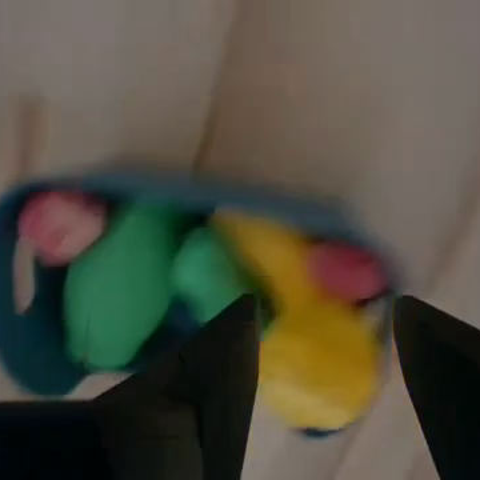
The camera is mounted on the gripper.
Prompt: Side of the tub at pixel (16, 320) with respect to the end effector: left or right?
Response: Left

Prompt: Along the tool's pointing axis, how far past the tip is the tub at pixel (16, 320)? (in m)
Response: 0.055 m

